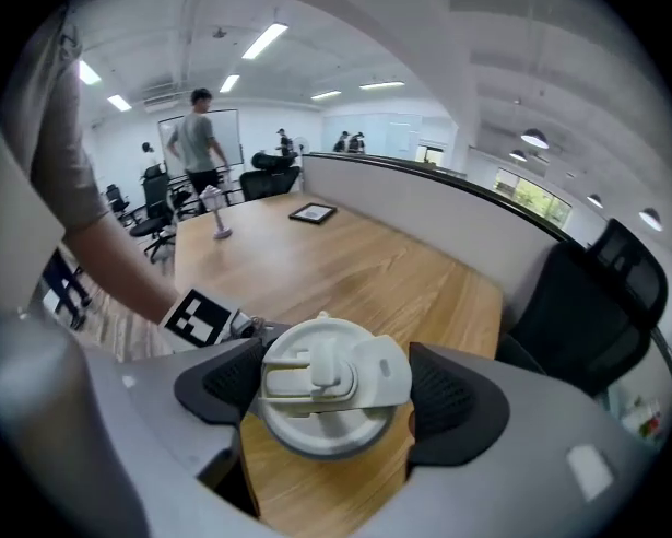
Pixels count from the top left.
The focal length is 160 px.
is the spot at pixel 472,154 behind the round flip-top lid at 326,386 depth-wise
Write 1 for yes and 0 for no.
1
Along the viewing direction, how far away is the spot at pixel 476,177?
Approximately 410.6 cm.
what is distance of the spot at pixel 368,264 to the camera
The depth is 48.9 cm.
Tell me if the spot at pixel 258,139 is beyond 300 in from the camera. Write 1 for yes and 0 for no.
0
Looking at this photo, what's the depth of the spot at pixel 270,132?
About 435.4 cm.
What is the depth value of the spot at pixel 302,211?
It's about 74.2 cm away.
